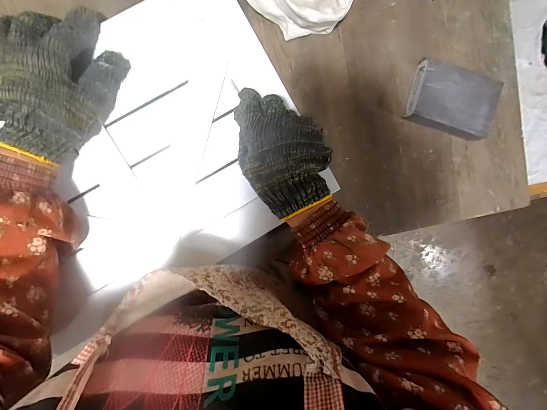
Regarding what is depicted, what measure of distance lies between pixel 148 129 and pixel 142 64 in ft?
0.223

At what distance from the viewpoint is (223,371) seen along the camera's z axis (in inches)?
7.42

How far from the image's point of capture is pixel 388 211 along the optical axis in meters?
0.343

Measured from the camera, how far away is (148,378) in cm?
17.6

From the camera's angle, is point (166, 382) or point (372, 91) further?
point (372, 91)

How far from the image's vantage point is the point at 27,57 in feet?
0.741

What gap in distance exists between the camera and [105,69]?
267mm

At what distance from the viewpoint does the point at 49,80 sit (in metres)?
0.233

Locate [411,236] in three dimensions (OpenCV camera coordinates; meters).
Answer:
(0.653, 0.151, 1.289)

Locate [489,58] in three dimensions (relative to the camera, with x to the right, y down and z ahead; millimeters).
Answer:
(279, -190, 353)

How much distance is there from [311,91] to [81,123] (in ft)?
0.794

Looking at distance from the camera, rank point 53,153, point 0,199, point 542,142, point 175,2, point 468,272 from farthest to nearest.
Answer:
point 468,272 → point 542,142 → point 175,2 → point 53,153 → point 0,199

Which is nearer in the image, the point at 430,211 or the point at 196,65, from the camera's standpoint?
the point at 196,65

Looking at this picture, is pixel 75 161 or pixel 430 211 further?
pixel 430 211

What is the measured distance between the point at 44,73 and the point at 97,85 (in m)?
0.039

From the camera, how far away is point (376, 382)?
8.57 inches

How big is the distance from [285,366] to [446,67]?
35.9 cm

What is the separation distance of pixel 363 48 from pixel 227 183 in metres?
0.231

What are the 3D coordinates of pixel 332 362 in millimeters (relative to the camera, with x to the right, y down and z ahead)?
(41, 111, 192)

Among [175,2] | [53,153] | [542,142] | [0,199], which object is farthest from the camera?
[542,142]

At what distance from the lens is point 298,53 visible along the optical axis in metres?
0.317

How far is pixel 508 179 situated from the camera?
0.364 meters

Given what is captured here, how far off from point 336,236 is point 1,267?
280 mm
